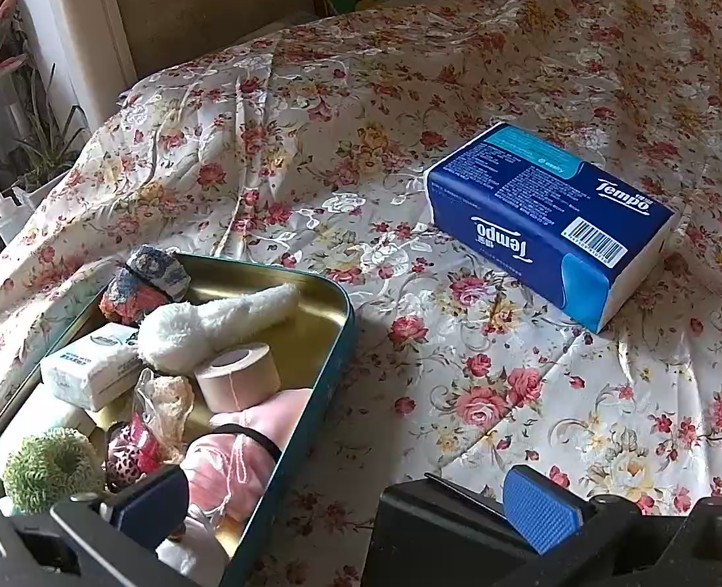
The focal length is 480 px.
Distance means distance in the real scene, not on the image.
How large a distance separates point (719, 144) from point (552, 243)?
37.2 centimetres

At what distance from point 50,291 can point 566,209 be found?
445 mm

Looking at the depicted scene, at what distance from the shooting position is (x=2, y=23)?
24.18 inches

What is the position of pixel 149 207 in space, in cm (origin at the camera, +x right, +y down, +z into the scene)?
(-19.7, -8.4, 42.8)

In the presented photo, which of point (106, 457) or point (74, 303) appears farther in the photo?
point (74, 303)

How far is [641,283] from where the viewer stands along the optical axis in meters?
0.315

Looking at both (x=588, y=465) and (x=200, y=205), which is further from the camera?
(x=200, y=205)

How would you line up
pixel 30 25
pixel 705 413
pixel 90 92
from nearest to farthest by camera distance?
pixel 705 413
pixel 90 92
pixel 30 25

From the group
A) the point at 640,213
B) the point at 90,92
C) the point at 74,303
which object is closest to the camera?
the point at 640,213

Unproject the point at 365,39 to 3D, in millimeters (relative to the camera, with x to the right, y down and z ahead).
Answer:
(7, -313, 546)

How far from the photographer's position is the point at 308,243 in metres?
0.396

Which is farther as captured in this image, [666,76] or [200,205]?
[666,76]

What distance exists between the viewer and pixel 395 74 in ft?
1.568

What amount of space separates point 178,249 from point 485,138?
0.275m

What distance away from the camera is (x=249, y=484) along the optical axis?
0.721 ft

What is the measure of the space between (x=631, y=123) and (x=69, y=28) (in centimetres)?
67.2

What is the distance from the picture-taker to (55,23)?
0.494 m

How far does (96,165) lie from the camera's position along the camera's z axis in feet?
1.517

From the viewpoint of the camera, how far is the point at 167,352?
0.893 feet

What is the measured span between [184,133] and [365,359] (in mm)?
292

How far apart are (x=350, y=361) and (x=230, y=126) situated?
252 mm

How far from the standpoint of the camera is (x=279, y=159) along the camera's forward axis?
428mm

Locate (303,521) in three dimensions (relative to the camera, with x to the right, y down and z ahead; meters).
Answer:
(-0.032, 0.126, 0.252)
